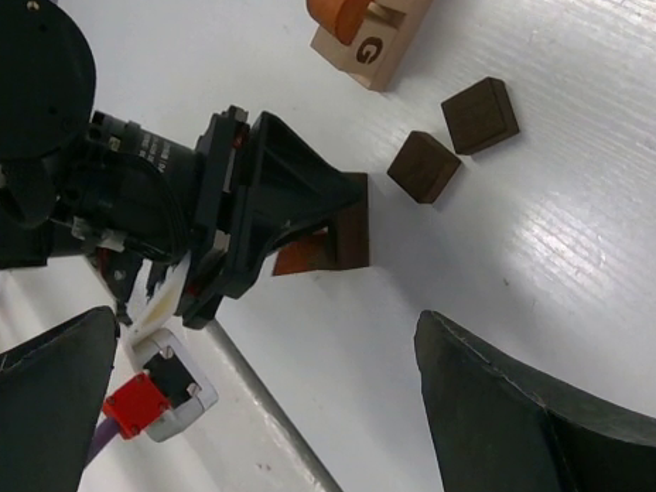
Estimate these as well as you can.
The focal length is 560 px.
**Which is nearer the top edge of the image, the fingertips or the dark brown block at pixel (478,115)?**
the dark brown block at pixel (478,115)

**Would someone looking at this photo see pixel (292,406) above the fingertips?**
no

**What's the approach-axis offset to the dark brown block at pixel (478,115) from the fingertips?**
148 mm

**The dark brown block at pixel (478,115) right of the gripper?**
yes

